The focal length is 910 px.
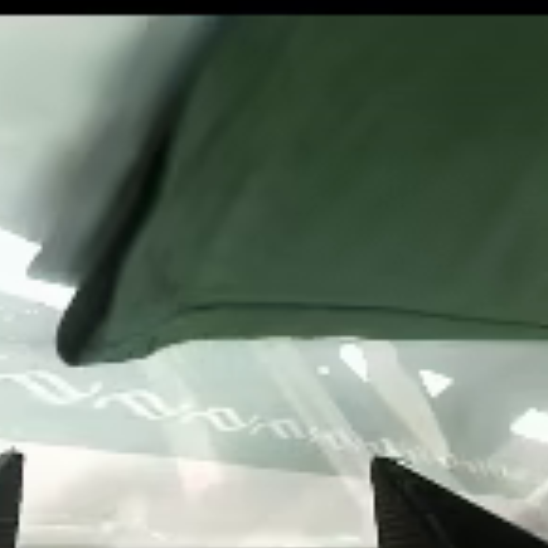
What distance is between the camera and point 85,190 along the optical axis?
0.584 ft

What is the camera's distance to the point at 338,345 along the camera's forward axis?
27.8 cm

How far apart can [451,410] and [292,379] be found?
114mm

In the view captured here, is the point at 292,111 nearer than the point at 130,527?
Yes

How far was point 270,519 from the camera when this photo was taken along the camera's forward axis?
0.352 metres

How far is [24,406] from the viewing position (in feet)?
0.707

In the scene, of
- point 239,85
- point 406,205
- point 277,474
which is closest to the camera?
point 239,85

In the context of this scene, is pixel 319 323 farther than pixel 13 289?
Yes

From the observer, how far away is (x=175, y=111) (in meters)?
0.176

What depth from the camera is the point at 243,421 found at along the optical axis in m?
0.281

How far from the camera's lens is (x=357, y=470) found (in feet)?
1.190

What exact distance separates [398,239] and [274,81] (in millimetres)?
79

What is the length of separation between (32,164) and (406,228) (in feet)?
0.375

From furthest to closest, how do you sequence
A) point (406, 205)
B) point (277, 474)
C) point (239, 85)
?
point (277, 474), point (406, 205), point (239, 85)

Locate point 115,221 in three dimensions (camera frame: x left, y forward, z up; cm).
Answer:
(3.3, 18.8, 1.1)

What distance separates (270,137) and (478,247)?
10.4 cm

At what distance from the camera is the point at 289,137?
0.198 m

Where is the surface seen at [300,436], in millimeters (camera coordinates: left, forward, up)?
(-9, 311, -56)

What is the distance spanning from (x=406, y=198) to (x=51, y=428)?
10.9 centimetres

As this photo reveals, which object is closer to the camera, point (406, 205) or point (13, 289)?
point (13, 289)

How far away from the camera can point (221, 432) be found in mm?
279

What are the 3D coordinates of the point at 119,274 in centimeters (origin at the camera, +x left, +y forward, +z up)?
(3.3, 19.5, 0.0)

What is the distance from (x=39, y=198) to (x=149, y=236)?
2.8 centimetres
